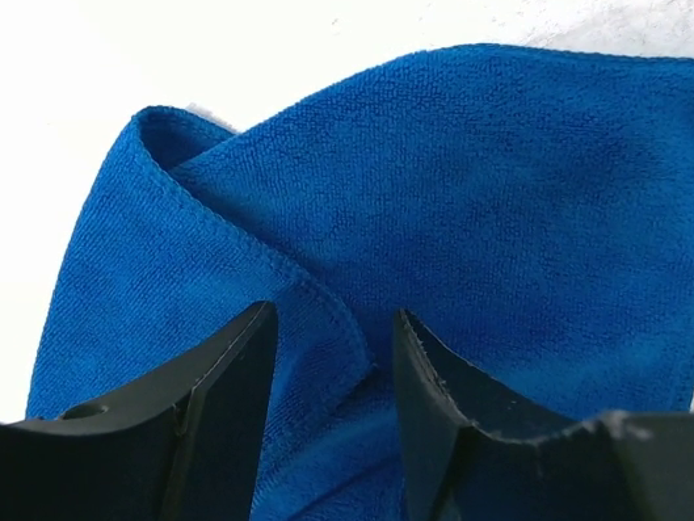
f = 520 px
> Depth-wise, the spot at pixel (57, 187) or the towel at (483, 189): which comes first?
the towel at (483, 189)
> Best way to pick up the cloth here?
Pinch a folded edge or corner, then lift slowly
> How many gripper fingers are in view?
Two
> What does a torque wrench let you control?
How tightly a fastener is turned
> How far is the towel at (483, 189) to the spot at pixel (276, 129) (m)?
0.058 meters
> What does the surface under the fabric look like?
Plain and white
